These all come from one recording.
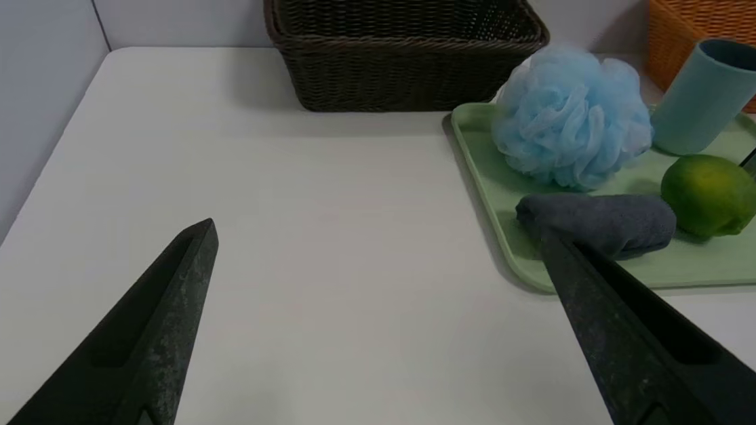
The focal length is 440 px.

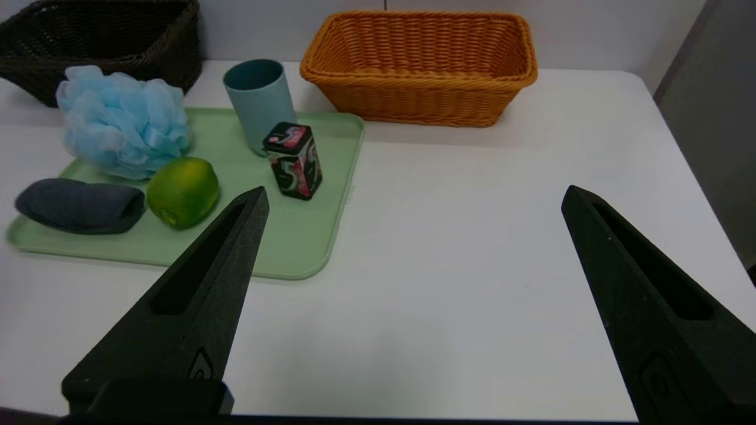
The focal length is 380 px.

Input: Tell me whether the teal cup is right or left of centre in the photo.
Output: Left.
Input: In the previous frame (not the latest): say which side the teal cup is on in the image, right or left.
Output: Right.
